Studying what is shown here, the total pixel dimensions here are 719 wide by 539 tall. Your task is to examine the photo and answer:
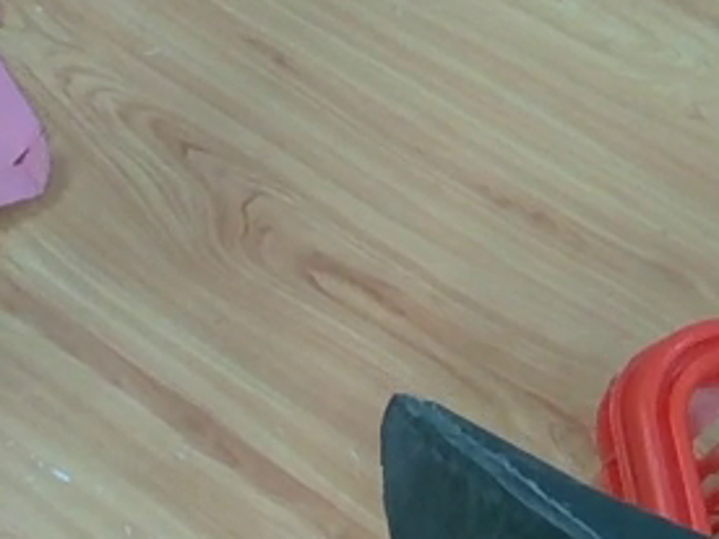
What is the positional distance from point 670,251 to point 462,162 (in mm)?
100

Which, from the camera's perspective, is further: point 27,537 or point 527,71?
point 527,71

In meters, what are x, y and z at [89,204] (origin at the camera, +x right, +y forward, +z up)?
(-0.128, 0.525, 0.032)

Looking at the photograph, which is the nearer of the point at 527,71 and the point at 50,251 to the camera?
the point at 50,251

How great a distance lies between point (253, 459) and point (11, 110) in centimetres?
20.9

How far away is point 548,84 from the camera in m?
0.588

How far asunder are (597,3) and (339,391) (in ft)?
0.801

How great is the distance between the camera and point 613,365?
539mm

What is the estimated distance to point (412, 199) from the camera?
1.817 ft

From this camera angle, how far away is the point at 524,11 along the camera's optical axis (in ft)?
1.975

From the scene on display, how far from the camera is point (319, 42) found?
0.577 meters

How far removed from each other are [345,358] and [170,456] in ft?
0.298

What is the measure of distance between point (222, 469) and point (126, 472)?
4.2 centimetres

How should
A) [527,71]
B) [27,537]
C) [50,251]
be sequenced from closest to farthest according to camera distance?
[27,537], [50,251], [527,71]

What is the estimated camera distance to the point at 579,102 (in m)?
0.587

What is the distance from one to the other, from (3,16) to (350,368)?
0.250 meters

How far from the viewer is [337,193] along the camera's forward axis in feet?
1.798

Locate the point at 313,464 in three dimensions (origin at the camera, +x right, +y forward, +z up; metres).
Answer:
(-0.021, 0.499, -0.085)

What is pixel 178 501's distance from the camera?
1.581 feet

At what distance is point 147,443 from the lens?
48.8cm

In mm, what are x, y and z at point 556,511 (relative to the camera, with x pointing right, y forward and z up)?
(17, 107, -22)

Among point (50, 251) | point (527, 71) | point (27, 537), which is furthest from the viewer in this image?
point (527, 71)
